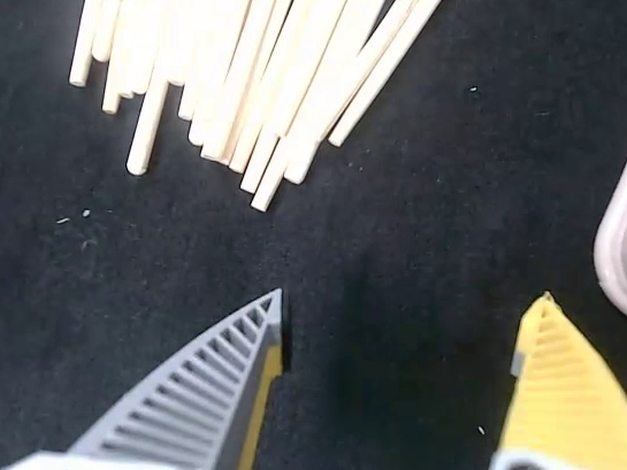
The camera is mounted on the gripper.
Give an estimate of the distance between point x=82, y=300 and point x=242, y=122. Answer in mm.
89 mm

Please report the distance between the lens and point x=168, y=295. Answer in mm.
191 mm

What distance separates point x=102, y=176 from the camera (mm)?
203 mm

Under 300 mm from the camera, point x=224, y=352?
Yep

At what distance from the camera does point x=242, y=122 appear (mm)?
195 mm

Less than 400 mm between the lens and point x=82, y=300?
Yep

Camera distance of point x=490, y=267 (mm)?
168 mm

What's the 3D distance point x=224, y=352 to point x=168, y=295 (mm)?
84 mm

